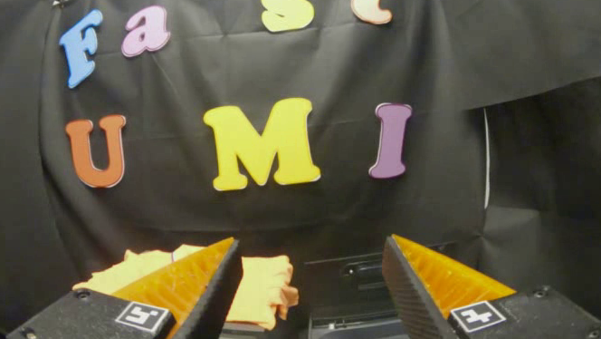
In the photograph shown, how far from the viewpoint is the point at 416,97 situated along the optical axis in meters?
0.976

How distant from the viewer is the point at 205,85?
91.9 cm

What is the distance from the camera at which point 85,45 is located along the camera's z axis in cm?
87.9

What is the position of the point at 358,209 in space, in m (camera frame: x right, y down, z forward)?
(0.207, 0.170, 1.033)

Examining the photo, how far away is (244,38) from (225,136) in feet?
1.307

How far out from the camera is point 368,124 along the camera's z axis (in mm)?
977

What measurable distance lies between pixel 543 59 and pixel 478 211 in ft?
2.185

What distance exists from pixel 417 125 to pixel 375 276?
64.5 cm

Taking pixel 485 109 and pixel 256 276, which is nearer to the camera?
pixel 256 276

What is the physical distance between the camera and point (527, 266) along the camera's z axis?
70.6cm

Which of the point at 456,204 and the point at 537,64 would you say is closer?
the point at 537,64

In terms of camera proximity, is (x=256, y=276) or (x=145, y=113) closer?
(x=256, y=276)

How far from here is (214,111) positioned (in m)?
0.934

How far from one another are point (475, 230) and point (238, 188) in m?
0.888

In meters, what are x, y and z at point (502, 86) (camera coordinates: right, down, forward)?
(0.620, -0.267, 0.700)

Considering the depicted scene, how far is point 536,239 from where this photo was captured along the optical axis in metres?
0.702

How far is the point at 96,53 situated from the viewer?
0.896 meters

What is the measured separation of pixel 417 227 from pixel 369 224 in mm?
193

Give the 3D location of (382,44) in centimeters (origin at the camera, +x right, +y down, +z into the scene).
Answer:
(29.9, -51.4, 94.3)

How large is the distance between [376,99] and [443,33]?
1.416 feet

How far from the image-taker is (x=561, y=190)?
61.7 centimetres
